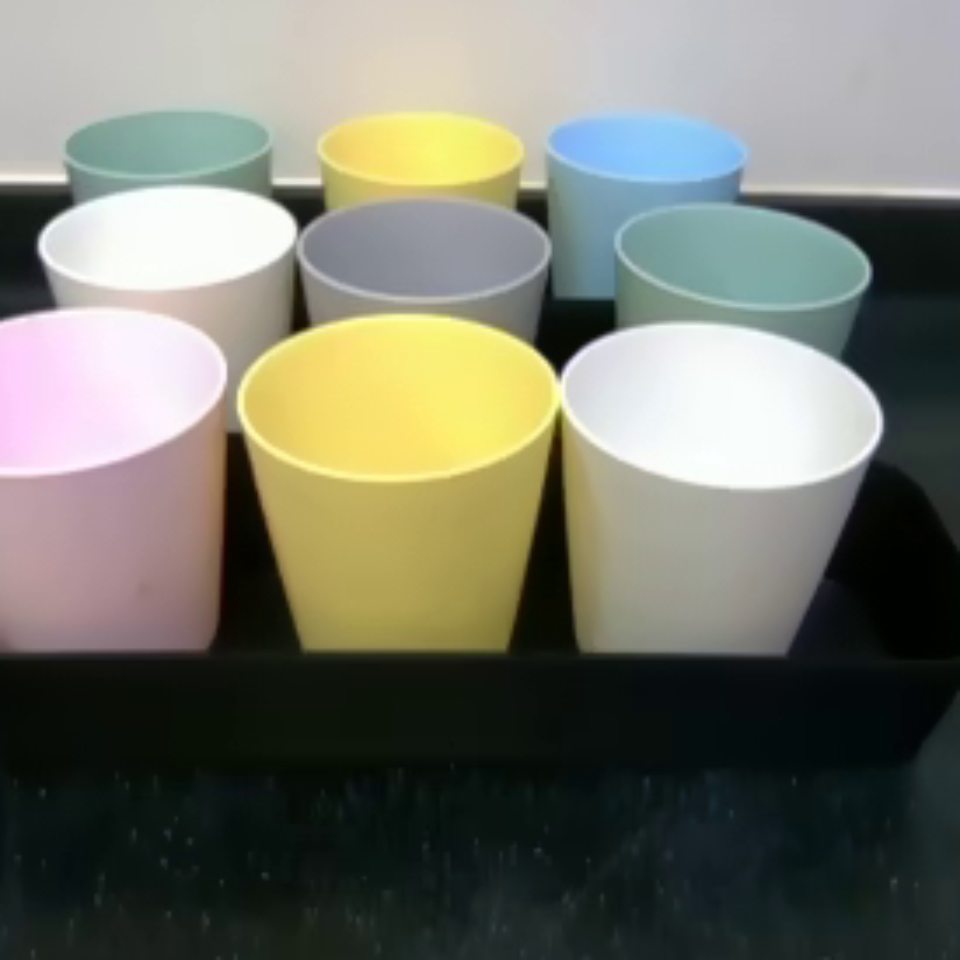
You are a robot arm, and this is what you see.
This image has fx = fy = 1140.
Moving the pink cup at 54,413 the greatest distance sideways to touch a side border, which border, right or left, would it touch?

right

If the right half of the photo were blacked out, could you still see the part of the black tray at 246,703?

yes

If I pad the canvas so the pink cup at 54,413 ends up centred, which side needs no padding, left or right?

right

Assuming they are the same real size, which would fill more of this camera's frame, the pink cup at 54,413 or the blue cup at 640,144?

the pink cup

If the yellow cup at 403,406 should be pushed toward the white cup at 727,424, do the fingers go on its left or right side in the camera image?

left

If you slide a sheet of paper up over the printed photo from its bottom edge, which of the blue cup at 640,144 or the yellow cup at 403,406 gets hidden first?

the yellow cup

